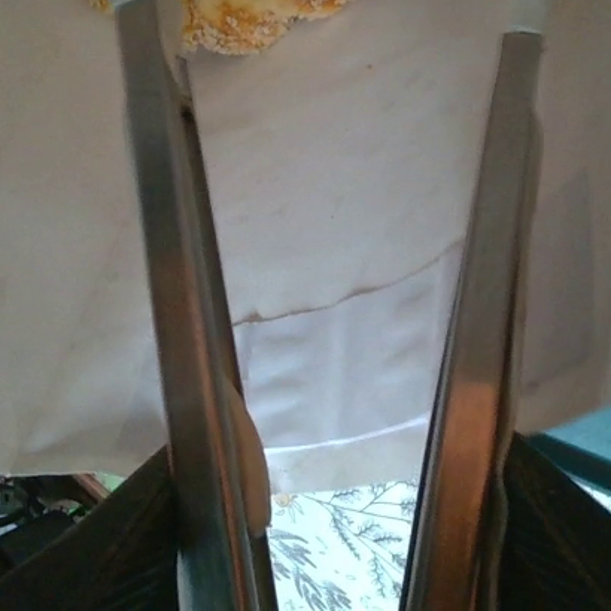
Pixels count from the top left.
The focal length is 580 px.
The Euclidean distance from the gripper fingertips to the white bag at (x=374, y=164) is 20.0 cm.
